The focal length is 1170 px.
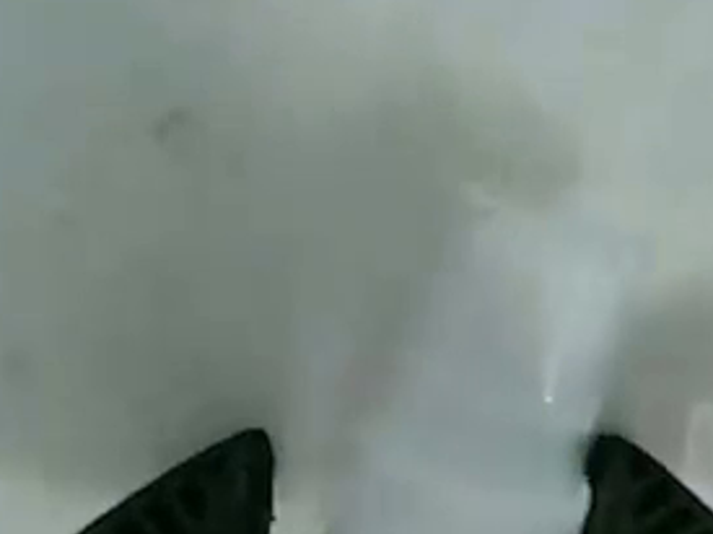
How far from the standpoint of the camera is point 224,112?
4.67 inches

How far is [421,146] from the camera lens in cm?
12.0

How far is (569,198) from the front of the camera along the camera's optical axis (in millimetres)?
121

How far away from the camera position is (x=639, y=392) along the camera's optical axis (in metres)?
0.129

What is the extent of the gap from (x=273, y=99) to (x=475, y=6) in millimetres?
22

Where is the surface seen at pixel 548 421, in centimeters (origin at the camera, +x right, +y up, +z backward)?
(2.0, -1.6, -12.1)

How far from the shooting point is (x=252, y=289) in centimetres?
12.5

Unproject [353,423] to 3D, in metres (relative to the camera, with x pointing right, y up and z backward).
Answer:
(0.000, -0.017, -0.128)

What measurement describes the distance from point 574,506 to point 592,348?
1.7cm

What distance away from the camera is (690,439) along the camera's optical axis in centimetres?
13.0

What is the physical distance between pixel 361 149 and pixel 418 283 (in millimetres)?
16

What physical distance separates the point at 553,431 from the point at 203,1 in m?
0.056

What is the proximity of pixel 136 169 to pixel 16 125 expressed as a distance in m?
0.012

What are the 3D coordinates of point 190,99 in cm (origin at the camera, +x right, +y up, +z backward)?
(-1.7, 1.7, -11.8)

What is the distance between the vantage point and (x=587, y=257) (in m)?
0.121

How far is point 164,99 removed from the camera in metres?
0.118

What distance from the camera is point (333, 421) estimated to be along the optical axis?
12.9cm

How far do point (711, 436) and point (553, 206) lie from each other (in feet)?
0.108
